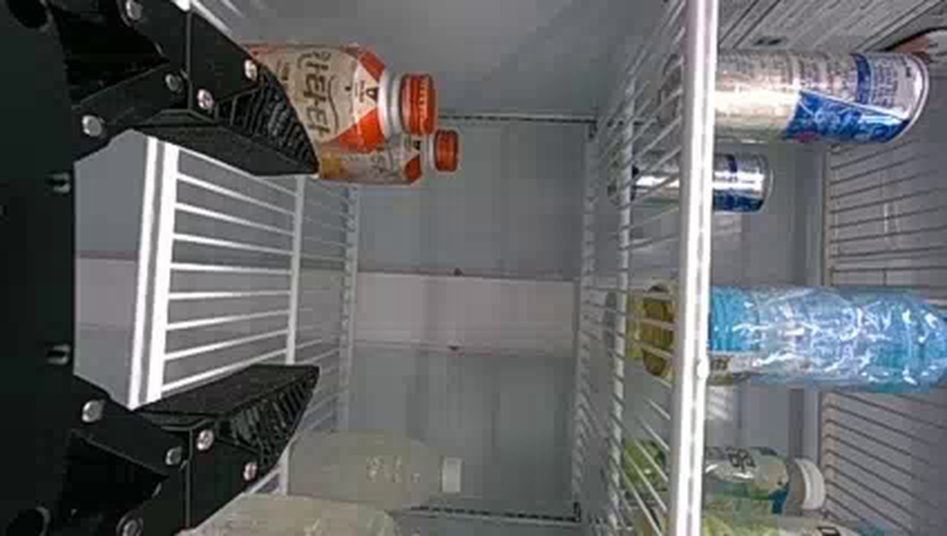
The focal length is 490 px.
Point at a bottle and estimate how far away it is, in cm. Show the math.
Location: (376, 470)
Endpoints: (296, 455), (459, 484)
Span in pixels = √((459 − 296)² + (484 − 455)²) = 166 px
Actual span ≈ 15.0 cm
Distance from the camera = focal length × actual span / span in pixels = 490 × 15.0 / 166 = 44.3 cm
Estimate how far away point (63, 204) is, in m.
0.08
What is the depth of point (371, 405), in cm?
60.4
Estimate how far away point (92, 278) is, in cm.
62.0
